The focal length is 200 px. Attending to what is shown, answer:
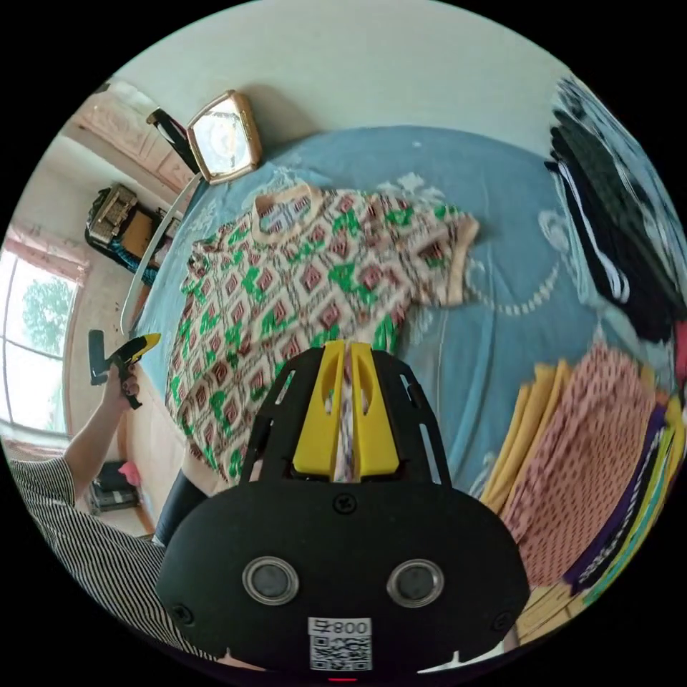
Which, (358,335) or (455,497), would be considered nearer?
(455,497)

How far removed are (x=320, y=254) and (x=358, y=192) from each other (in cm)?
14.5

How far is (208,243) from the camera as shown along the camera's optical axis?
1.404ft

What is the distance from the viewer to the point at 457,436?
0.198 m

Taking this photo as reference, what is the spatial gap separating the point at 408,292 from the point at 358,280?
72 mm

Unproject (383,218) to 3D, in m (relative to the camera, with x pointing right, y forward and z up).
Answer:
(0.059, 0.277, 0.208)

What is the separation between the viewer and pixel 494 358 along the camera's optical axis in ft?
0.661

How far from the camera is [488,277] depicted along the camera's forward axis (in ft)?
0.719

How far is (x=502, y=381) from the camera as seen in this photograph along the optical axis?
0.635ft

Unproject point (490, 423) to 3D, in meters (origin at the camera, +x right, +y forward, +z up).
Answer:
(0.166, 0.188, -0.084)

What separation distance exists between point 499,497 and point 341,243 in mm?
403

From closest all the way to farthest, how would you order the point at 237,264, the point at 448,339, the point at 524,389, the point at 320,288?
the point at 524,389 < the point at 448,339 < the point at 320,288 < the point at 237,264

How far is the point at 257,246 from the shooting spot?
0.361m

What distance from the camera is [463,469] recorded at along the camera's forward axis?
18.6 cm

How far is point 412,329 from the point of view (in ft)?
0.793

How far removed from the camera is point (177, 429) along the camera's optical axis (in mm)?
342

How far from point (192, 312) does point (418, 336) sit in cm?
49.4

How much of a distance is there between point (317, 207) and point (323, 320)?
9.17 inches

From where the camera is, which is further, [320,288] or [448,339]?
[320,288]

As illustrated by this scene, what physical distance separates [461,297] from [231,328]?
37.9 centimetres

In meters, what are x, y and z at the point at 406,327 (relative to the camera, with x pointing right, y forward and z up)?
(0.076, 0.244, 0.029)

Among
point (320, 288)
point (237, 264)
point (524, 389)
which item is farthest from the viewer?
point (237, 264)

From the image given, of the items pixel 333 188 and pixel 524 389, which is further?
pixel 333 188
